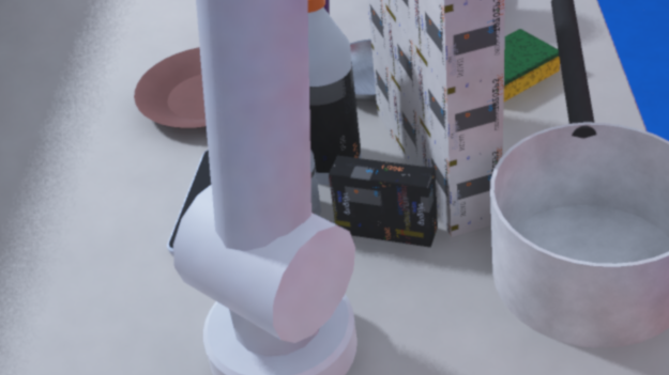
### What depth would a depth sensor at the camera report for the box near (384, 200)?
862 mm

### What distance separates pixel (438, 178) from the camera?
879 mm

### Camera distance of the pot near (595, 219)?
885 mm

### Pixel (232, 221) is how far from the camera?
688 mm

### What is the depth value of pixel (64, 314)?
868 mm

